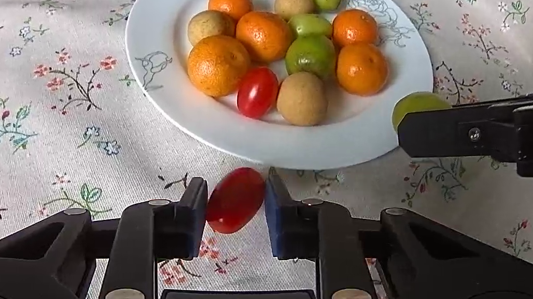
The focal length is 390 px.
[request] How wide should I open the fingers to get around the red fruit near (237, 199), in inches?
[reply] About 0.7in across.
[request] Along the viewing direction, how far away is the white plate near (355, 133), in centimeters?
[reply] Somewhere near 20.3cm.
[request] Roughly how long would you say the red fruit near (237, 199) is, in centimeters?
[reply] It's about 2.8cm long.
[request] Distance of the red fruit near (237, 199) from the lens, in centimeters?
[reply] 14.2cm or so.
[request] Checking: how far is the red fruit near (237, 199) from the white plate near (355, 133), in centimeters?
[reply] Estimated: 9.0cm.
